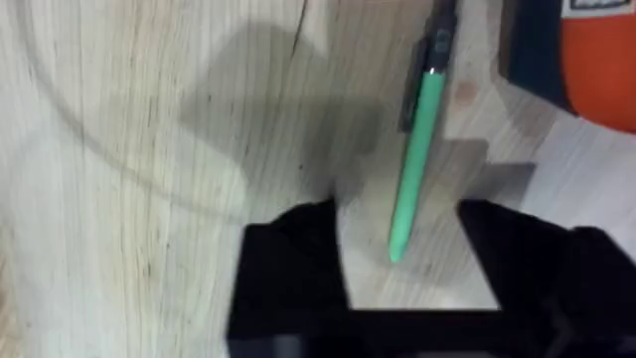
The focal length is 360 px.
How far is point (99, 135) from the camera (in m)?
0.180
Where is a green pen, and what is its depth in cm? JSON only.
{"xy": [429, 66], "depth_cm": 16.2}
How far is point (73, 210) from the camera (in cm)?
20.1
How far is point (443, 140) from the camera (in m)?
0.187
